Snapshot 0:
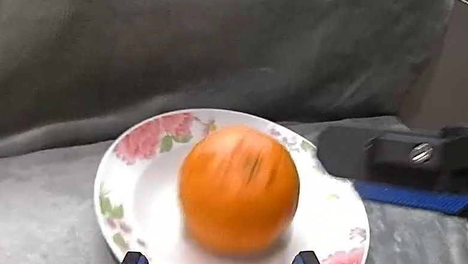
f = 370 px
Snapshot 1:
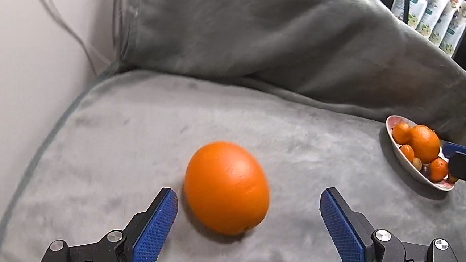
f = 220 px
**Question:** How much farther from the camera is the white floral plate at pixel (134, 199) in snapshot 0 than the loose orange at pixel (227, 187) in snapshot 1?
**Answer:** 8.2cm

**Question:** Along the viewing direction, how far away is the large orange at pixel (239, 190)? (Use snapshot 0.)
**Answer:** About 19.4cm

